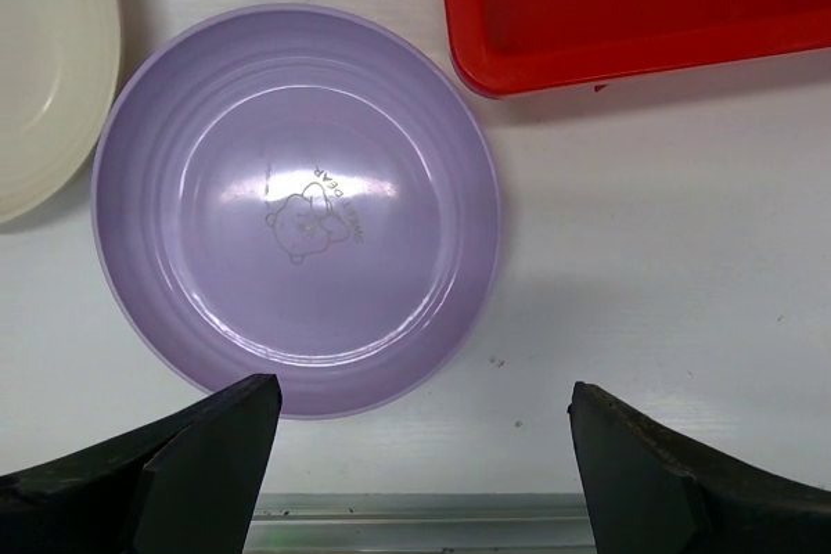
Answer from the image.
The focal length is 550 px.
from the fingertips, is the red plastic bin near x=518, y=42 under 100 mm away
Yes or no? No.
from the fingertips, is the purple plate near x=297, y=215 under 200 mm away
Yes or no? Yes.
